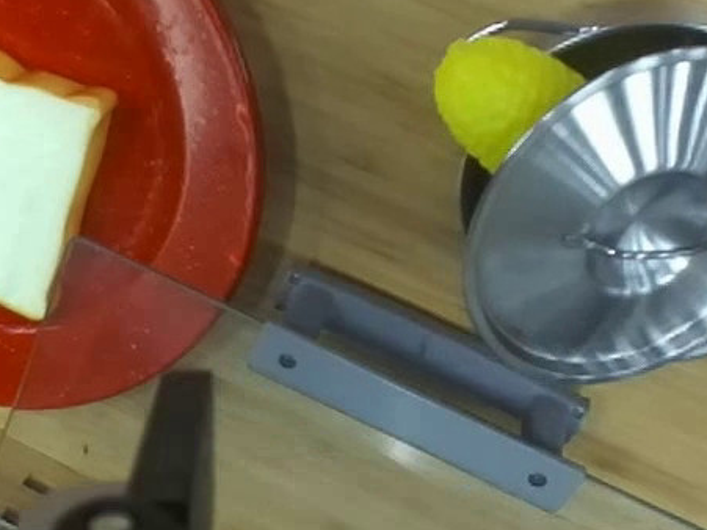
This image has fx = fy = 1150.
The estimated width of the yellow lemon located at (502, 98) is 35 mm.
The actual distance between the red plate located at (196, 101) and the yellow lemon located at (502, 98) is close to 147 mm.
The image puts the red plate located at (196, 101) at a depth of 437 mm.
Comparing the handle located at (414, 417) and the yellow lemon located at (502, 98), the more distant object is the handle.
